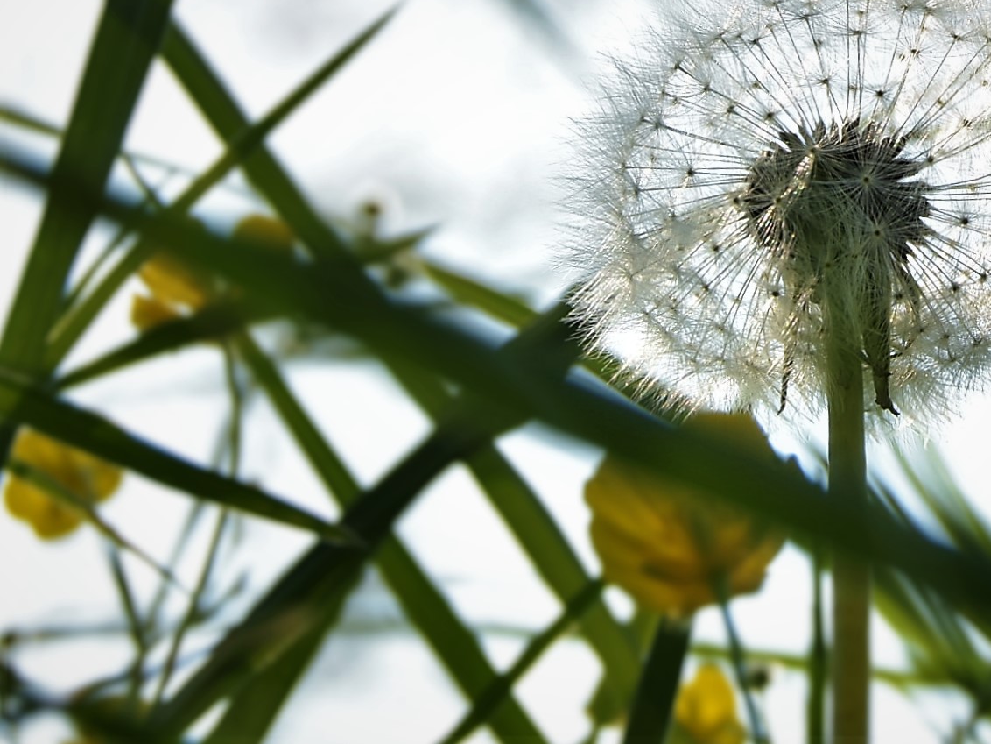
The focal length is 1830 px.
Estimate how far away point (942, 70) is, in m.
0.24
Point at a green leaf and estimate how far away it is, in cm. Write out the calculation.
Location: (197, 191)
Opposite edges: (45, 366), (395, 8)
Span in the image = sqrt((395 - 45)**2 + (366 - 8)**2) = 501 px
Actual span ~ 5.5 cm
Distance = focal length * actual span / span in the image = 1830 * 5.5 / 501 = 20.1 cm
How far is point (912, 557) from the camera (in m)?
0.10
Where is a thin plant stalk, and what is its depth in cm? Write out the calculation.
Location: (849, 566)
Opposite edges: (834, 319), (853, 741)
Span in the image = sqrt((853 - 834)**2 + (741 - 319)**2) = 422 px
Actual span ~ 3.8 cm
Distance = focal length * actual span / span in the image = 1830 * 3.8 / 422 = 16.5 cm
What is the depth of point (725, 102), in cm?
23.2
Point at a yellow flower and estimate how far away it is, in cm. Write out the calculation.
Location: (679, 529)
Opposite edges: (596, 548), (781, 532)
Span in the image = sqrt((781 - 596)**2 + (548 - 532)**2) = 186 px
Actual span ~ 1.8 cm
Distance = focal length * actual span / span in the image = 1830 * 1.8 / 186 = 17.7 cm
